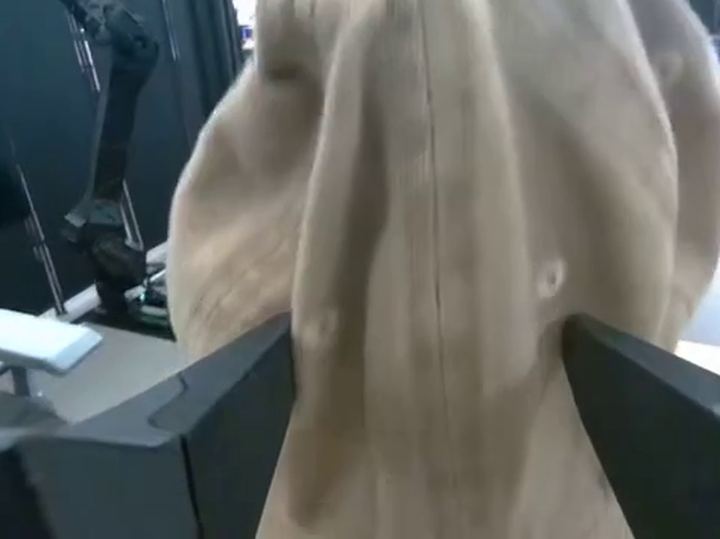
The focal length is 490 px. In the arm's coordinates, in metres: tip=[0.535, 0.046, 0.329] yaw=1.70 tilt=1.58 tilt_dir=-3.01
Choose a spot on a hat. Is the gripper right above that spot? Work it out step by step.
Hat: at (432, 220)
Where the gripper would land: (433, 346)
Error right in the image ≈ -0.002 m
Error up in the image ≈ -0.004 m
Image right, in the arm's axes = (cos(yaw), sin(yaw)) = (cos(1.70), sin(1.70)) = (-0.129, 0.992)
Image up, in the arm's axes = (-sin(yaw), cos(yaw)) = (-0.992, -0.129)
Move = error right × image right + error up × image up = -0.002 × (-0.129, 0.992) + (-0.004) × (-0.992, -0.129) = (0.004, -0.001) m
Target = tip + move = (0.535, 0.046) + (0.004, -0.001) = (0.539, 0.045) m
Distance to move = √(0.004² + (-0.001)²) = 0.004 m
Lined up (within 0.02 m)? 0.004 < 0.02, so yes
